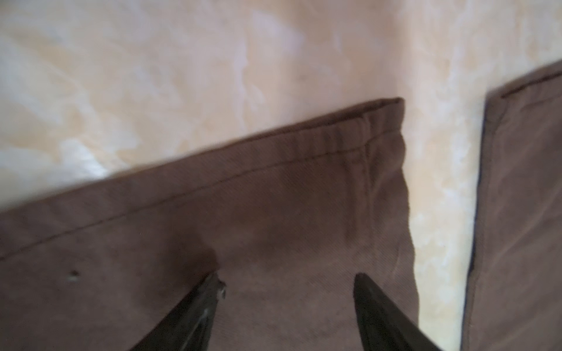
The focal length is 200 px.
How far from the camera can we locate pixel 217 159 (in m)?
0.09

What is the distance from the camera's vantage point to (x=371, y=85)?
0.335ft

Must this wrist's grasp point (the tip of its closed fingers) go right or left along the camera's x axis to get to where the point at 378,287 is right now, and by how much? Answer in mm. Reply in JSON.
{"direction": "right", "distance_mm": 39}

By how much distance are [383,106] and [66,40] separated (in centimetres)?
13.3

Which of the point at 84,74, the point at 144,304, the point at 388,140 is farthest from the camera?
the point at 388,140

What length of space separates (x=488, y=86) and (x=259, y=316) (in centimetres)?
19.3

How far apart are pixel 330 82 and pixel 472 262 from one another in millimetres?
183

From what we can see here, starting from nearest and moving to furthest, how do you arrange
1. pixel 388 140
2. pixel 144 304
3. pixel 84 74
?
pixel 84 74
pixel 144 304
pixel 388 140

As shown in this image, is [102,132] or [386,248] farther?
[386,248]

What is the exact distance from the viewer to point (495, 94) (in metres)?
0.13

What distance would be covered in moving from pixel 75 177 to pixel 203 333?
0.255ft

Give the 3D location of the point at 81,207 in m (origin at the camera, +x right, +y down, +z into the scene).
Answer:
(-0.079, 0.013, 0.077)

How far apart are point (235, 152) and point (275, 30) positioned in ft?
0.17

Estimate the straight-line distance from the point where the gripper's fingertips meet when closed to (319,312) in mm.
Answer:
47

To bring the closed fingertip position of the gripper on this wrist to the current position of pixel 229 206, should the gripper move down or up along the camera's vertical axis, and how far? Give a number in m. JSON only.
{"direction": "up", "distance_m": 0.036}

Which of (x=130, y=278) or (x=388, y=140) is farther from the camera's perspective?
(x=388, y=140)

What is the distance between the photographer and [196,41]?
77 mm

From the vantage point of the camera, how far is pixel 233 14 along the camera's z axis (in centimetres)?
7.9

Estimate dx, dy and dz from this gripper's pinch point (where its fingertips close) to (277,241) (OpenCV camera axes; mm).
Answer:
(-3, -17, 9)

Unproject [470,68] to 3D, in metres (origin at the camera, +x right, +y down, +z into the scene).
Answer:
(0.112, -0.060, 0.119)

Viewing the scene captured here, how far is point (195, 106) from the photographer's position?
0.266ft

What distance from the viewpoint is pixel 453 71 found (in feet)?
0.38

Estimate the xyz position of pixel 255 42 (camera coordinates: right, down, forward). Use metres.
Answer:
(-0.012, -0.052, 0.083)

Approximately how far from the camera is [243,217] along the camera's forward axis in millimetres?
96

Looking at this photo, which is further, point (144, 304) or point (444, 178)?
point (444, 178)

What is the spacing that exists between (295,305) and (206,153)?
9.6cm

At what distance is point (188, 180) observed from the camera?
0.283ft
